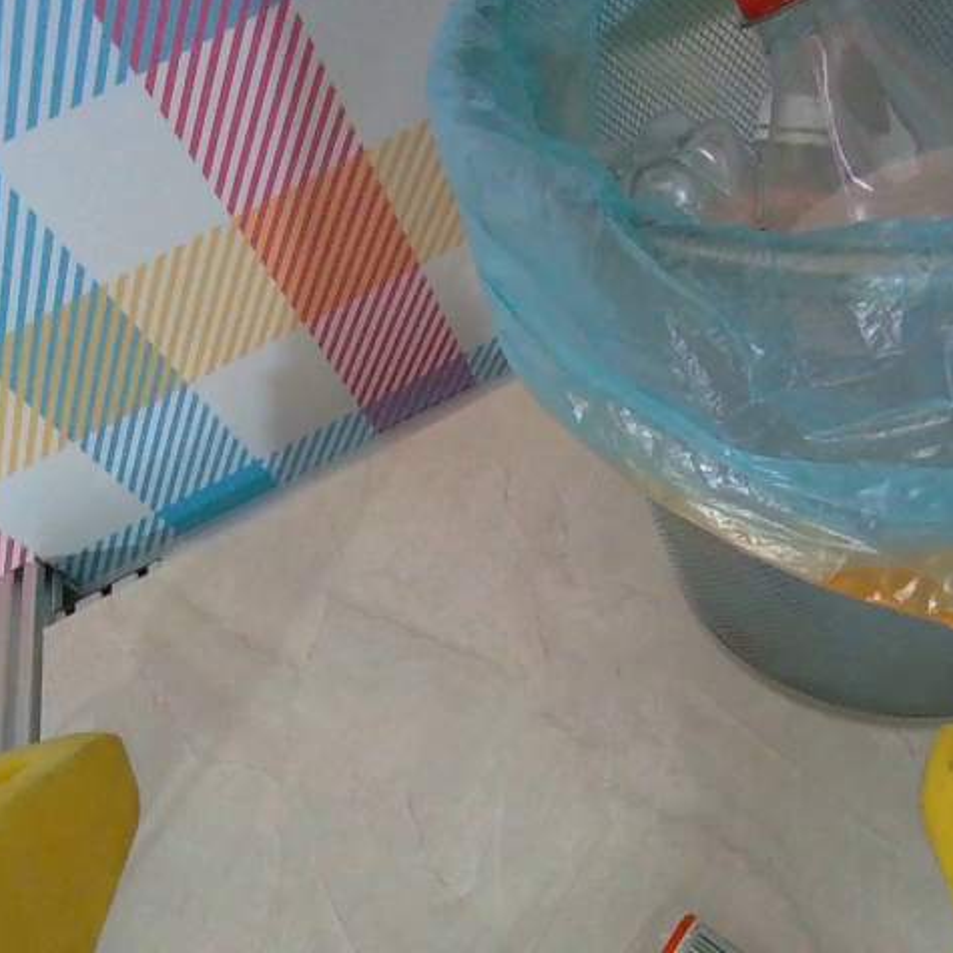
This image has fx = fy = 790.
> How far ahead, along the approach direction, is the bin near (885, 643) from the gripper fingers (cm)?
15.5
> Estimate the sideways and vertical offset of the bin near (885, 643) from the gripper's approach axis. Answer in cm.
12.9 to the right; 10.3 down
